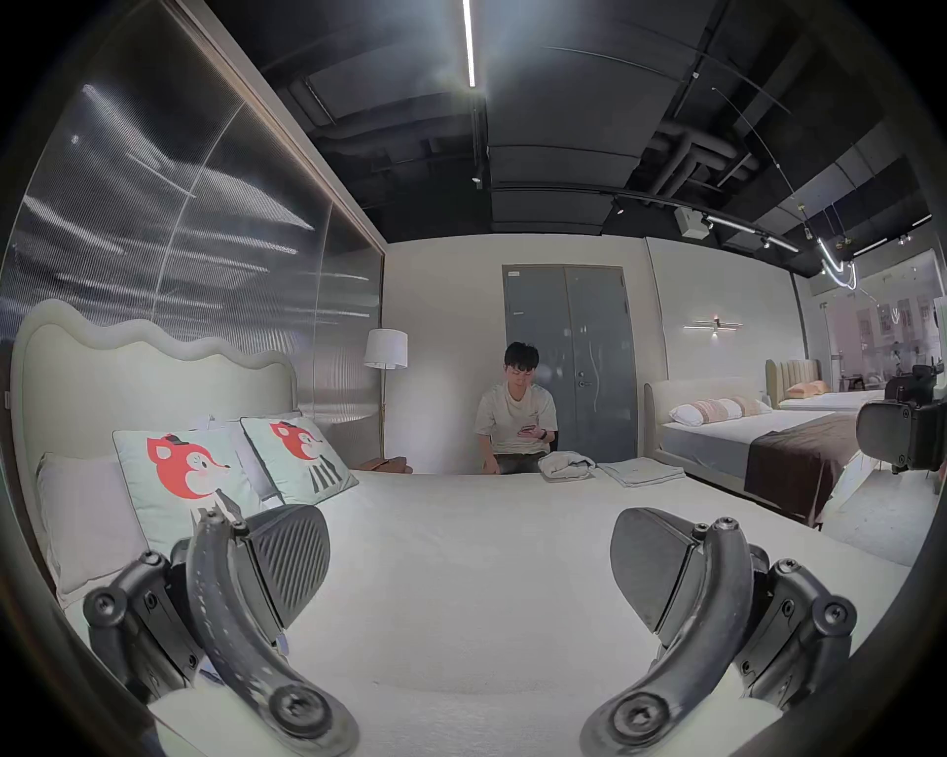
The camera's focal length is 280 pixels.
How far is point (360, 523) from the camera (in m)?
0.735
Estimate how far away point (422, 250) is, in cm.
301.4
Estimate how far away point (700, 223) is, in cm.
260.4
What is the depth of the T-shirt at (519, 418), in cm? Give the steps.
Physical size ≈ 49.5 cm
Edges: (476, 416), (556, 420)
Size in the image = √((556 - 476)² + (420 - 416)²) = 80 px
Depth = focal length · physical size / size in the image = 280 · 49.5 / 80 = 173.2 cm
